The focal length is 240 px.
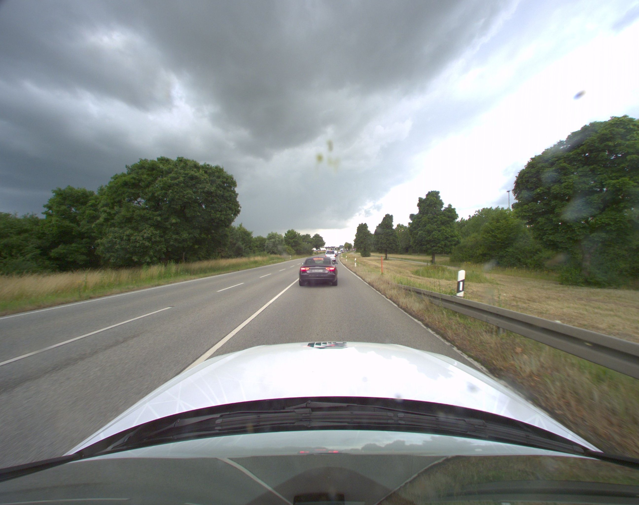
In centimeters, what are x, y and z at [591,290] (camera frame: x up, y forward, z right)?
(-223, 1372, 1535)

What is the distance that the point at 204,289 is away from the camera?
10.9m

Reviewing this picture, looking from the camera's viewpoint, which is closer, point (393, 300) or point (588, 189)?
point (393, 300)

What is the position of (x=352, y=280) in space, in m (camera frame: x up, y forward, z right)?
(-1.64, 13.48, 1.60)

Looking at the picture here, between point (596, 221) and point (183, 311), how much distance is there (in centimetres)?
2042

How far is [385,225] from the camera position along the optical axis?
5333cm

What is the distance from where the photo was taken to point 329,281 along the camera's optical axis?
10.6 m

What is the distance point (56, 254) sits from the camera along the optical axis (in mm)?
22444

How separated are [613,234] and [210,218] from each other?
29.1 m

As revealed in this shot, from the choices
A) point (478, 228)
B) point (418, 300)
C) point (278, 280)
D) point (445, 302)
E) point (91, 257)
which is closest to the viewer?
point (445, 302)

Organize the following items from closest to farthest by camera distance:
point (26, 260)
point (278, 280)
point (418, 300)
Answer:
point (418, 300), point (278, 280), point (26, 260)

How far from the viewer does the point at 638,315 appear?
9.03 metres

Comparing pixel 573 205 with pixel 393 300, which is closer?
pixel 393 300

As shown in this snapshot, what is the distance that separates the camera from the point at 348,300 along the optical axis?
308 inches

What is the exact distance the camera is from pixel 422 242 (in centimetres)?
3252

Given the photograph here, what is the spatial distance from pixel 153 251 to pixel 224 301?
14229mm

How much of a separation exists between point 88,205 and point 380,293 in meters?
31.2

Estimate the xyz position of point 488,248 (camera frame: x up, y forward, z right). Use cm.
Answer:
(32, 3640, 2514)

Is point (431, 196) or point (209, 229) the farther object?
point (431, 196)

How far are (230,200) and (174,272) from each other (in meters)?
7.68

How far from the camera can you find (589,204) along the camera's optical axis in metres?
13.6

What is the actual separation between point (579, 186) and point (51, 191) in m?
43.0

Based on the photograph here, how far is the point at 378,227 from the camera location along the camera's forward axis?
53585mm
